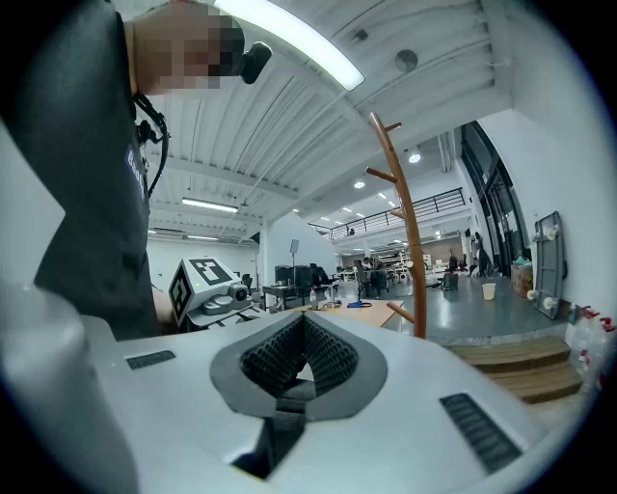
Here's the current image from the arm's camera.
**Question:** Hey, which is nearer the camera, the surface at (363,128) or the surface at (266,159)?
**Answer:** surface at (363,128)

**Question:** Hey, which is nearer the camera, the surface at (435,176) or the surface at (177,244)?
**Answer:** surface at (177,244)

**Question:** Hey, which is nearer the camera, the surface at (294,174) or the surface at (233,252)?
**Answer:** surface at (294,174)

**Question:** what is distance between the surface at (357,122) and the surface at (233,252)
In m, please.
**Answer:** 5.85

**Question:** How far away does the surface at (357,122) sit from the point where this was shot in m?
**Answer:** 1.34

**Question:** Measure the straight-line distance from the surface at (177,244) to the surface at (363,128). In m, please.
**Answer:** 6.25

